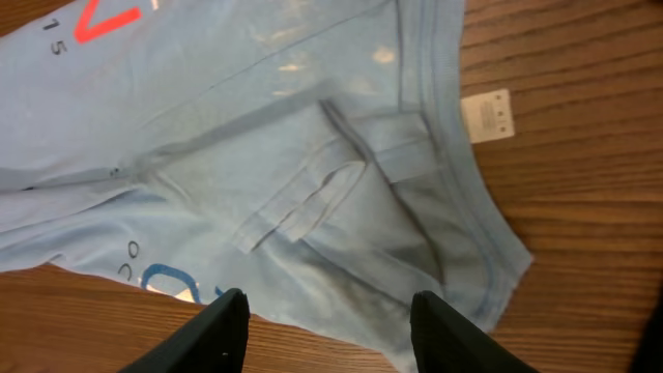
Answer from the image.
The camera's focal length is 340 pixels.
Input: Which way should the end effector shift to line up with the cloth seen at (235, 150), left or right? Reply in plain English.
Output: The cloth seen at (235, 150) is positioned to the gripper's left.
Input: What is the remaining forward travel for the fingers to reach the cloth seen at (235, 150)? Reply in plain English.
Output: Looking down the gripper's axis, the fingertips are behind the cloth seen at (235, 150) by 5.9 in.
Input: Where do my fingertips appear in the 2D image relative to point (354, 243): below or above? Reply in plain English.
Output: In the 2D image, the fingertips are below point (354, 243).
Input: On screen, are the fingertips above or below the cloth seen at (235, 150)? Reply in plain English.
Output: The fingertips appear below the cloth seen at (235, 150) in the photo.
